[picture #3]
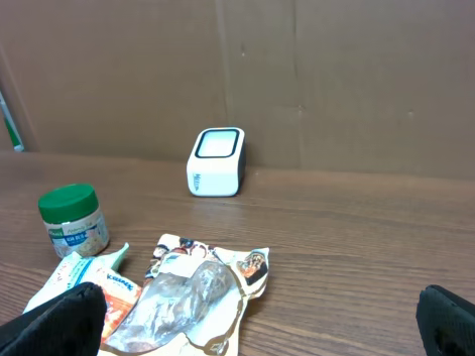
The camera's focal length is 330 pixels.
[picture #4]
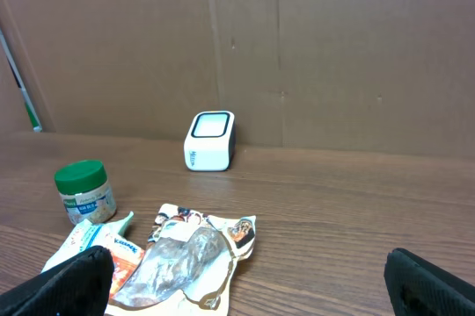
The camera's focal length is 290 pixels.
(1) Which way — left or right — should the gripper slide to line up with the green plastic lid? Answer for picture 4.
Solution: left
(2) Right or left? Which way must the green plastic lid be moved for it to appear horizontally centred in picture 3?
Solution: right
